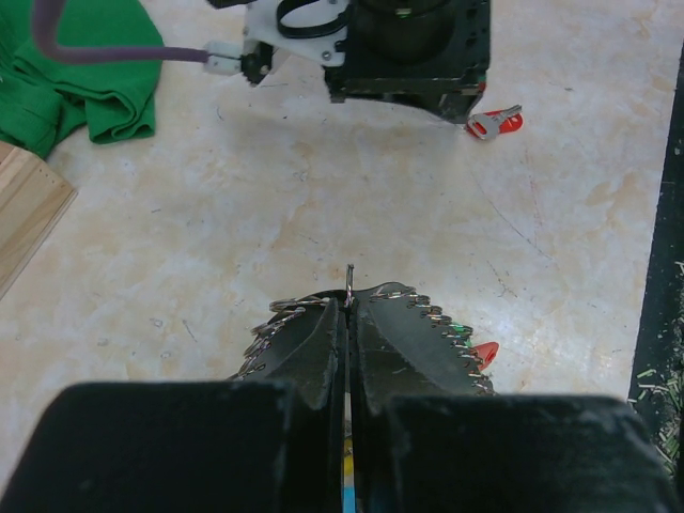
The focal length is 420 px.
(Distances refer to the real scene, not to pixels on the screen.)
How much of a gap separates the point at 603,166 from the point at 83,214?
41.5 centimetres

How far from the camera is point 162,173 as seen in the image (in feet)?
1.117

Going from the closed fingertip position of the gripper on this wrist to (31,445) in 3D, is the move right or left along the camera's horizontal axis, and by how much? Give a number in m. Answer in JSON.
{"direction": "left", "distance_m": 0.025}

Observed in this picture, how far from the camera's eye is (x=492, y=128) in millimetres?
344

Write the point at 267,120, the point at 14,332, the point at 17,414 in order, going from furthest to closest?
1. the point at 267,120
2. the point at 14,332
3. the point at 17,414

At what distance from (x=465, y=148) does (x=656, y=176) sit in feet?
0.493

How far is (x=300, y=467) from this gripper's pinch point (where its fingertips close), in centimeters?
10.5

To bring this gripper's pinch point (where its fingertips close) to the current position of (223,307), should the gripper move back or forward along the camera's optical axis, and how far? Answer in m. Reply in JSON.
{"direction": "forward", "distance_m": 0.146}

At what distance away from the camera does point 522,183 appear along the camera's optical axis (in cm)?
32.7

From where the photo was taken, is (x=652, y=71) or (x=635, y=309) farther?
(x=652, y=71)

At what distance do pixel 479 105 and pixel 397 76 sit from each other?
0.148 meters

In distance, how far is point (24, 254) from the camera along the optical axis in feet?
1.013

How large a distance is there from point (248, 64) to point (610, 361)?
30.4 centimetres

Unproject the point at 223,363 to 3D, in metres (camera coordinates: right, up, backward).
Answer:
(-0.083, -0.072, -0.279)

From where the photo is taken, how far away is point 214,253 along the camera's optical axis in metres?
0.311

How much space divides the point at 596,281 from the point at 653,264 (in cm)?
4.8

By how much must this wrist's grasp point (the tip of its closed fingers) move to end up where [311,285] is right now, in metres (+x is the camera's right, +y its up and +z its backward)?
(-0.027, -0.001, -0.150)

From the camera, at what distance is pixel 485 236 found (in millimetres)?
310

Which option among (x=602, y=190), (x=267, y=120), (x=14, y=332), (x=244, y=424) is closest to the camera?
(x=244, y=424)

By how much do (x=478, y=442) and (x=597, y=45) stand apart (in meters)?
0.463

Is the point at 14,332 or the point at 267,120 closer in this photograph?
the point at 14,332

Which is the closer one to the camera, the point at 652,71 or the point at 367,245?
the point at 367,245

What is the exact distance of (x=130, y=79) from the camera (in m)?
0.355

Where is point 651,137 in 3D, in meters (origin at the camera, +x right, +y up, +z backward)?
(0.250, 0.099, -0.339)

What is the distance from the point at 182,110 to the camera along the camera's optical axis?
1.201 ft

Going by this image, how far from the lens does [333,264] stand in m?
0.305

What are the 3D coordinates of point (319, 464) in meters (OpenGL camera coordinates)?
(-0.004, -0.027, -0.053)
